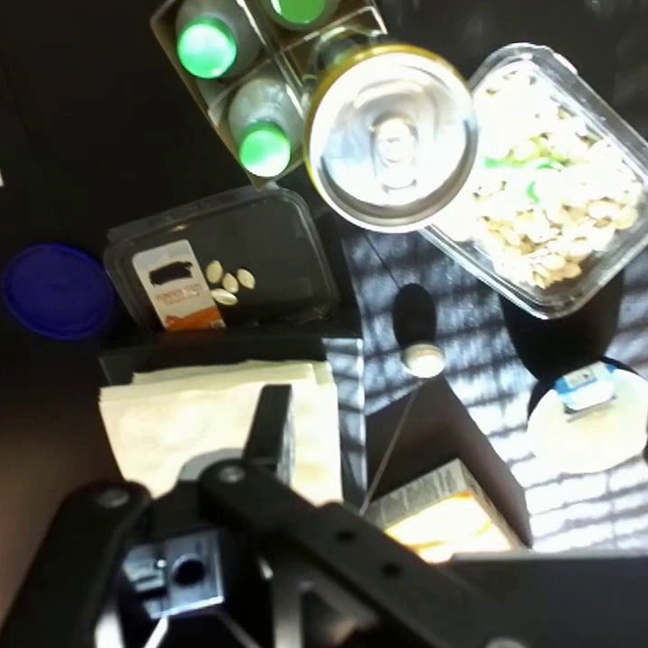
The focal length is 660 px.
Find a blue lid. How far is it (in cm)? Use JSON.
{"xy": [56, 284], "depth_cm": 55.6}
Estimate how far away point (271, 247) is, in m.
0.55
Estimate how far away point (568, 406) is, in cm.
57.5
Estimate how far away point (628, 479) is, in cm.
69.6
